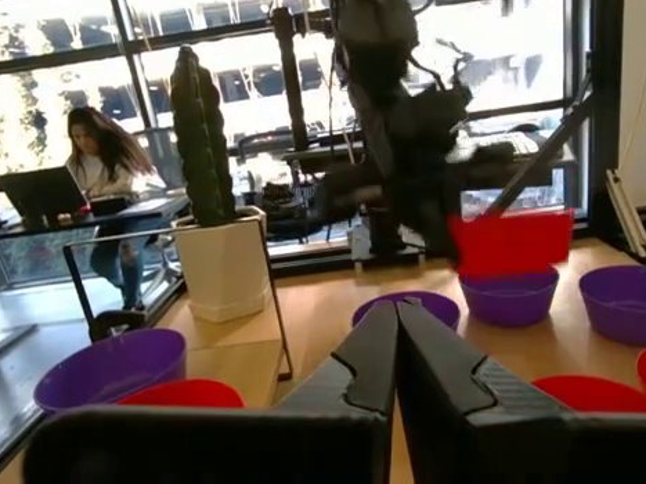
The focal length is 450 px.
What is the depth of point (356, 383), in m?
0.064
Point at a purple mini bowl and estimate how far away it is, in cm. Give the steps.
Location: (508, 299)
Edges: (468, 304), (552, 296)
Size in the image = sqrt((552 - 468)^2 + (304 - 296)^2) = 84 px
Real size: about 9.4 cm
Distance = focal length * real size / size in the image = 450 * 9.4 / 84 = 50.4 cm
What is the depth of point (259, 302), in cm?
64.7
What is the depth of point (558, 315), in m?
0.531
